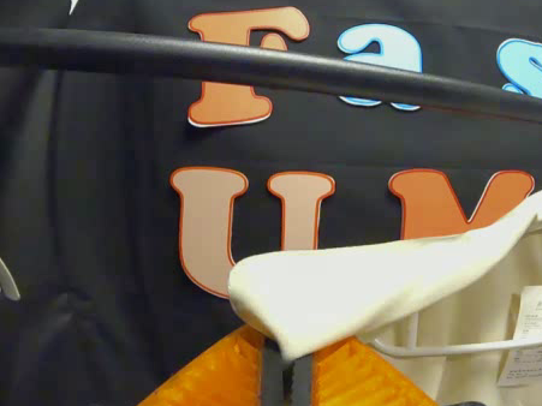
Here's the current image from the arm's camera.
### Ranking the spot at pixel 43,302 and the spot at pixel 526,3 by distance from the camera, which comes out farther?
spot at pixel 526,3

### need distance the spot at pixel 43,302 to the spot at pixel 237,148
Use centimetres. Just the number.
51.2

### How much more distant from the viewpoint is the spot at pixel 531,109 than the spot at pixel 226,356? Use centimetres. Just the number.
7.4

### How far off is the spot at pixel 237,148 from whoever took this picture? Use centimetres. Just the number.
71.1

